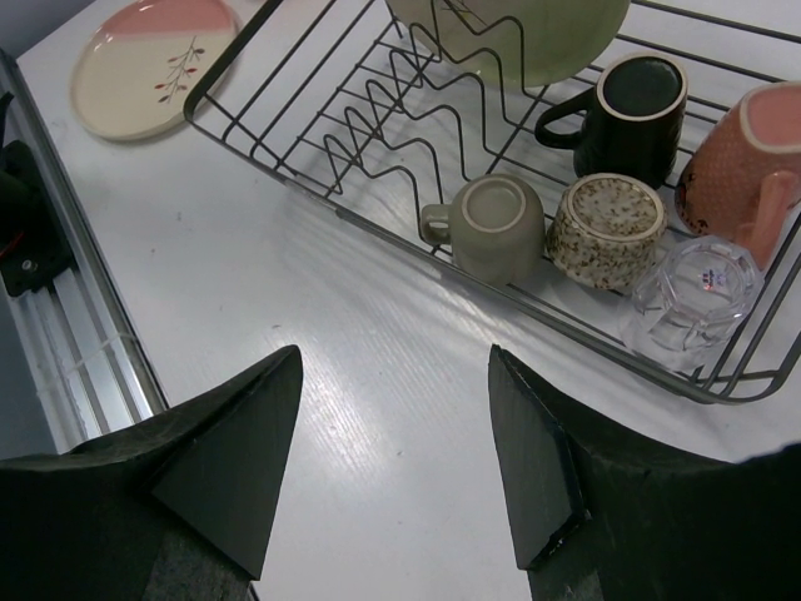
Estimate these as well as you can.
Input: choose left or right: which way must the dark mug at [630, 134] move to be horizontally centred in the image?
A: right
B: left
Output: B
Input: What's the horizontal direction, as seen in this image, that the pink mug at [739, 188] should be moved to line up with the gripper?
A: right
B: left
Output: B
Input: Quick check: if the gripper pushes 40 cm straight ahead, do the fingertips go beyond the dark mug at [630, 134]?
A: Yes
B: No
Output: A
Input: Advancing 8 cm: do the gripper fingertips pass the pink mug at [739, 188]?
A: No
B: Yes
Output: A
